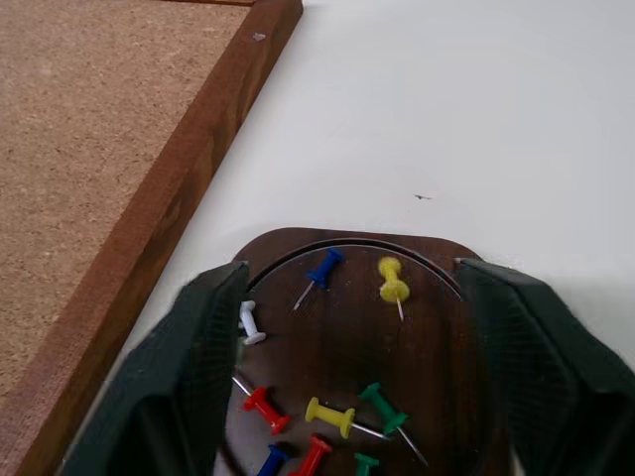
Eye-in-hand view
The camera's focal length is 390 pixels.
Depth-wise, the plastic-headed pushpins near (327, 415) or the point at (72, 30): which comes first?
The plastic-headed pushpins near (327, 415).

How far away from the viewer does the small dark-brown round tray near (337, 342) sit? [cm] A rough figure will do. Say it as you would aloud.
Twelve centimetres.

Need the camera-distance difference: the point at (417, 113) minus the point at (97, 281). [cm] A rough figure will do. Say it as you would aloud.
Three centimetres.

So how far away from us is the point at (512, 315) in this picture? [cm] A rough figure will do. Say it as you would aloud.
Eight centimetres.

Which is nearest the camera out of the point at (253, 179) and the point at (502, 248)?
The point at (502, 248).

